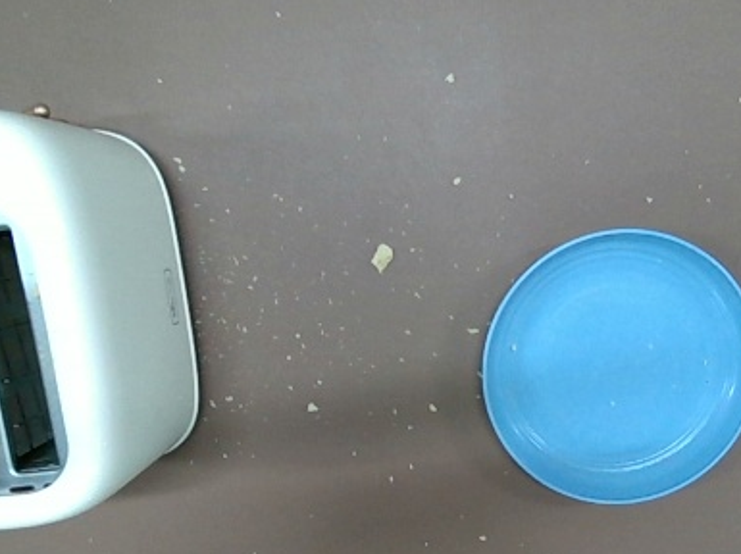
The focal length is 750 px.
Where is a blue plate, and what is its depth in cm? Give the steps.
Pixel: (624, 358)
Endpoints: (522, 465), (720, 267)
Span in pixels = √((720 − 522)² + (465 − 267)²) = 280 px
True span ≈ 19.8 cm
Depth = focal length × true span / span in pixels = 750 × 19.8 / 280 = 53.0 cm
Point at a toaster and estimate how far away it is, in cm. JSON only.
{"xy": [37, 214], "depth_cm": 37.2}
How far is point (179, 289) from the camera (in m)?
0.516
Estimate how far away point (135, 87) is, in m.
0.514
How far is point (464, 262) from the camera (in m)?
0.538
